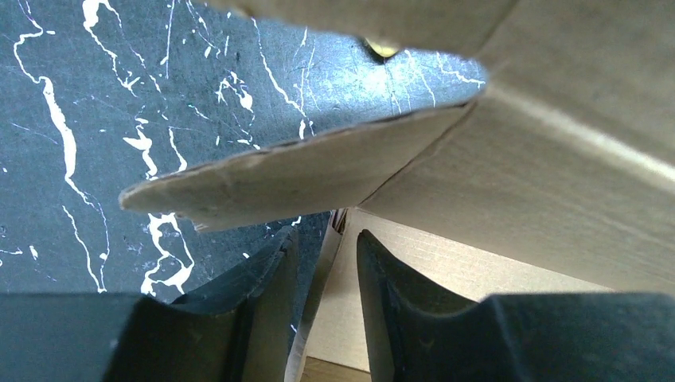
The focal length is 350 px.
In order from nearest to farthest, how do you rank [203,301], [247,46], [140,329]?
[140,329] < [203,301] < [247,46]

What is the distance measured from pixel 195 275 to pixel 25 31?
0.463ft

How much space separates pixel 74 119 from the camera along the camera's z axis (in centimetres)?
16.7

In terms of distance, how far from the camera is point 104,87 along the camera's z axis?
0.164m

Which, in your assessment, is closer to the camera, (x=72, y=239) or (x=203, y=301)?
(x=203, y=301)

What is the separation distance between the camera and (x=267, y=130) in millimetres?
167

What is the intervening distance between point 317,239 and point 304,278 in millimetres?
23

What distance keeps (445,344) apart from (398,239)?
12.9cm

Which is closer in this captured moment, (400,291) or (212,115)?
(400,291)

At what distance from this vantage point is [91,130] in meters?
0.168

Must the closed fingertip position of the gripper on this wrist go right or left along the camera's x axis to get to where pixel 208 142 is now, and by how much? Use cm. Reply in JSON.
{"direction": "left", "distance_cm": 5.8}

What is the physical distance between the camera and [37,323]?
1.25 inches

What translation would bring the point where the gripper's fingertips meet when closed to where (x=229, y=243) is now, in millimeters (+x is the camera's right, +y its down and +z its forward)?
(-50, 7, 28)

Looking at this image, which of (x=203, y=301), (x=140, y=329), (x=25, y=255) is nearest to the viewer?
(x=140, y=329)

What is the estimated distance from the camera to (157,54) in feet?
0.528

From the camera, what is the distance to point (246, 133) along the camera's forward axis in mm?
167

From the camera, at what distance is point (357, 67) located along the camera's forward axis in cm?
16.1

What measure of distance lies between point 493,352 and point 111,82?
19.1 cm

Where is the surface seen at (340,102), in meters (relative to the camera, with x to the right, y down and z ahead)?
(0.004, -0.044, 0.164)

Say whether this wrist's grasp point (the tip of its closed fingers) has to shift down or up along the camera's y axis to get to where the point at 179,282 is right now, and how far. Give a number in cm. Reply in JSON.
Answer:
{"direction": "down", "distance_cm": 2.9}

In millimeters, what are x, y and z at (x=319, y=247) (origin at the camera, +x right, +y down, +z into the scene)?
(-6, 27, 177)

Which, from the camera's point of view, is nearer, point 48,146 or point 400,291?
point 400,291

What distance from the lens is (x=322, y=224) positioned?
175mm

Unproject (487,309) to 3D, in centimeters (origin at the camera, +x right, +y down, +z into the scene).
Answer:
(1.5, 1.1, 3.4)

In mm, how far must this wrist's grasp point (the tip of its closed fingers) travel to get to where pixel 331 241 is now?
23

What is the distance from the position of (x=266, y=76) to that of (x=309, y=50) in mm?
24

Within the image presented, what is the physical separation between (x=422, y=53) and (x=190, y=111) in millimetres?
113
